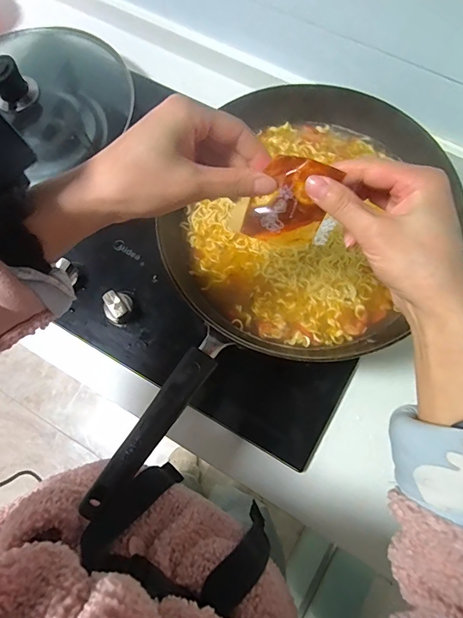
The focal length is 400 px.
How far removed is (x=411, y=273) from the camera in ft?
0.75

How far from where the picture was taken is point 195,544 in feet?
1.23

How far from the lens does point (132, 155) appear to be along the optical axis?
23.4cm

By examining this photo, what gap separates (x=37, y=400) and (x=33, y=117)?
0.92m

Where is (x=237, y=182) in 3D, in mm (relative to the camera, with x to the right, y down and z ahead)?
(4, -79, 252)

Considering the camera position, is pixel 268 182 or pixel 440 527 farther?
pixel 268 182

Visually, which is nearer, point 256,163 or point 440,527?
point 440,527

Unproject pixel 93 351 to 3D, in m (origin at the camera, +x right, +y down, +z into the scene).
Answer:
(-0.502, 0.156, 1.470)

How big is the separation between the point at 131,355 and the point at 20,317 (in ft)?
0.98

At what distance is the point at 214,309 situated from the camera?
0.44 m

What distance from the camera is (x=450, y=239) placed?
0.22 m

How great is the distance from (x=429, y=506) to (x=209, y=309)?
10.91 inches

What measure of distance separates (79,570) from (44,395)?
1.14m

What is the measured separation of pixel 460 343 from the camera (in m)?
0.22

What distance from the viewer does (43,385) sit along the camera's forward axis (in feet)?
4.18

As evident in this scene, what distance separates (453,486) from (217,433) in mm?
355

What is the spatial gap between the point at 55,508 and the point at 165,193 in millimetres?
291

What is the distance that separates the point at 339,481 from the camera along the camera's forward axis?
48.4 cm

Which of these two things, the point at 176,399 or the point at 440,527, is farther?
the point at 176,399

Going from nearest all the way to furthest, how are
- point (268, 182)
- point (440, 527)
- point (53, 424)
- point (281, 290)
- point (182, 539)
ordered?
point (440, 527), point (268, 182), point (182, 539), point (281, 290), point (53, 424)

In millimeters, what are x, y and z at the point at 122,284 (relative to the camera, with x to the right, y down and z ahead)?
(-156, -35, 579)

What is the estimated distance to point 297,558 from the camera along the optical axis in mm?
952

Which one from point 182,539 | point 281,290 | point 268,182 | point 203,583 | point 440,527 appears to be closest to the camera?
point 440,527
